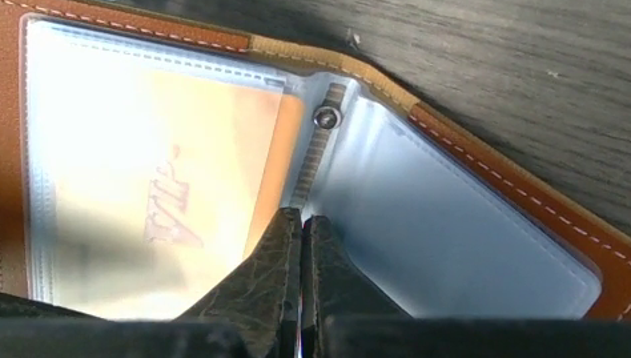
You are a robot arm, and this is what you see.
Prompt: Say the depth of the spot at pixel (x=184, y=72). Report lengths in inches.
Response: The spot at pixel (x=184, y=72) sits about 4.8 inches away.

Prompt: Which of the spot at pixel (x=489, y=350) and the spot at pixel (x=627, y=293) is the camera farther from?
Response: The spot at pixel (x=627, y=293) is further.

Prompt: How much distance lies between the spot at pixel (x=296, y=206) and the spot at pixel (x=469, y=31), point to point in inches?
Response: It comes to 2.3 inches.

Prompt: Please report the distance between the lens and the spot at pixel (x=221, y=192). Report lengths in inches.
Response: I'd say 5.5 inches.

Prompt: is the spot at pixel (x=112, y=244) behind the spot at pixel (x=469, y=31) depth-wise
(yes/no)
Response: yes

